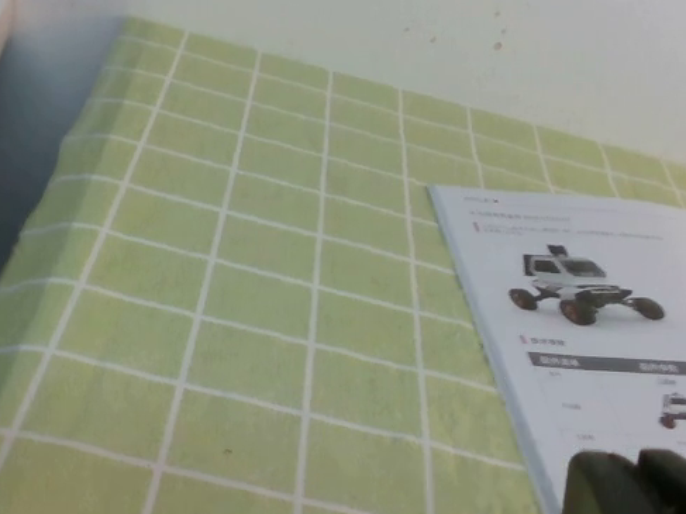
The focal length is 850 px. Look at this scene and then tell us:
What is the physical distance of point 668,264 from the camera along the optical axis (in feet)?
1.605

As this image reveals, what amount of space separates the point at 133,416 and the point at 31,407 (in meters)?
0.033

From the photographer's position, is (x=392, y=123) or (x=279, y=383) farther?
(x=392, y=123)

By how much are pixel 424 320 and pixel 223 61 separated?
241 millimetres

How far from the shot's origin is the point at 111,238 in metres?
0.363

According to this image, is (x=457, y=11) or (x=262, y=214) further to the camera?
(x=457, y=11)

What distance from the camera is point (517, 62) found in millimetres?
585

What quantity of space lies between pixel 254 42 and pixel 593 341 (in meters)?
0.297

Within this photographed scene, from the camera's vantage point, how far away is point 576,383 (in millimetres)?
383

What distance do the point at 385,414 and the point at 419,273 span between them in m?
0.104

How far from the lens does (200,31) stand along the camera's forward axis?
1.839 feet

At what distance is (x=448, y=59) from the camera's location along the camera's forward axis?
0.581 meters

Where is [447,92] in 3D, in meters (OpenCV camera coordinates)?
(0.071, -0.113, 0.595)

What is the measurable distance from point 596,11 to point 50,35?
0.353 metres

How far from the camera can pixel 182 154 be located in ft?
1.436

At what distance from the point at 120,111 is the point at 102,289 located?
0.489 feet

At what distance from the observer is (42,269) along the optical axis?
0.336 m

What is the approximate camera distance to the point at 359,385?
34.0cm

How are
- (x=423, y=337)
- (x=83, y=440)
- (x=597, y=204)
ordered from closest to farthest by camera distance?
(x=83, y=440)
(x=423, y=337)
(x=597, y=204)

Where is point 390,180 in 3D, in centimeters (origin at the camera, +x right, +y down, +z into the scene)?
(2.7, -4.3, 48.4)

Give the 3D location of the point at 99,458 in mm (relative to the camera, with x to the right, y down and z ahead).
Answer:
(-79, 65, 271)

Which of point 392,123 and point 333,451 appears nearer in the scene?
point 333,451

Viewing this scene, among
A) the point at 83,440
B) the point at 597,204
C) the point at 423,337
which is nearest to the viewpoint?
the point at 83,440
